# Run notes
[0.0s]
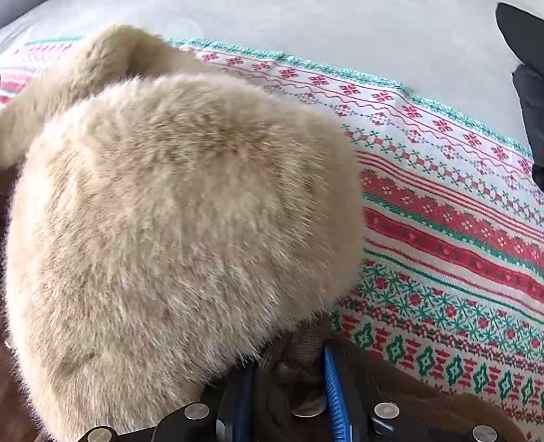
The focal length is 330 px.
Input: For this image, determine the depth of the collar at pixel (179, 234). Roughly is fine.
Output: ~9 centimetres
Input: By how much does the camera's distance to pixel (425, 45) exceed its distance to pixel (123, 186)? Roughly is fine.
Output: ~24 centimetres
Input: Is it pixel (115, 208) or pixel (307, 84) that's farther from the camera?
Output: Pixel (307, 84)
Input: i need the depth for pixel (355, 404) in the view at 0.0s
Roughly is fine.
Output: ~7 centimetres
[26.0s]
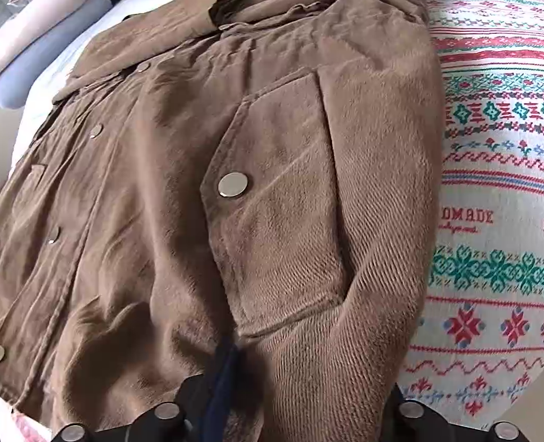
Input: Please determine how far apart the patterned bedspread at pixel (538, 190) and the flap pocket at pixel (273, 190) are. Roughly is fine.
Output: ~13 centimetres
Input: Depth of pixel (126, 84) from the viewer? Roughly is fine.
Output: ~31 centimetres
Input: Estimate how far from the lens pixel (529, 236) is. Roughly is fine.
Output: ~11 centimetres
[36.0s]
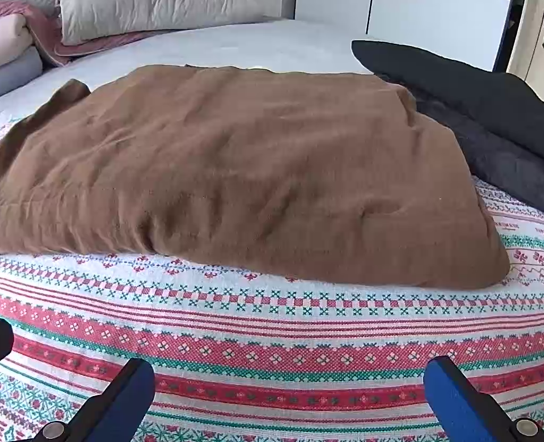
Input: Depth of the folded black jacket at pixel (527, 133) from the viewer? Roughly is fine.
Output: ~36 centimetres
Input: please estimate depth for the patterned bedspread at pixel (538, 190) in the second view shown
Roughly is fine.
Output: ~12 centimetres
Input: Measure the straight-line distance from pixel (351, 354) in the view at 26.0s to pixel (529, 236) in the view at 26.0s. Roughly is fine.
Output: ~10 centimetres
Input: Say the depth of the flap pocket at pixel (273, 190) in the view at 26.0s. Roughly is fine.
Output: ~15 centimetres
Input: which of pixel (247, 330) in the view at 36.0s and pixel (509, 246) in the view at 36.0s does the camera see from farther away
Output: Pixel (509, 246) in the view at 36.0s
